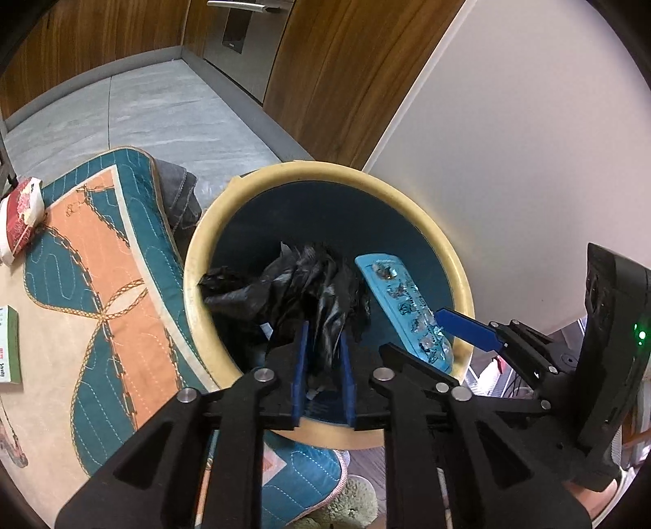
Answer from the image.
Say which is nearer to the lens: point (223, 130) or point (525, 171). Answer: point (525, 171)
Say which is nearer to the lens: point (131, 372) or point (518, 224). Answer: point (131, 372)
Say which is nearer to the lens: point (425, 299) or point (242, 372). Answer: point (242, 372)
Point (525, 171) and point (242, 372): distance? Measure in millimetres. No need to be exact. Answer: 271 millimetres
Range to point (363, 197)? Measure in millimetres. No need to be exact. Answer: 260 millimetres
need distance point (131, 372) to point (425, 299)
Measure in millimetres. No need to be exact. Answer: 286 millimetres
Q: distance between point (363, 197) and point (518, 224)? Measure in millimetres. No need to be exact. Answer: 166 millimetres
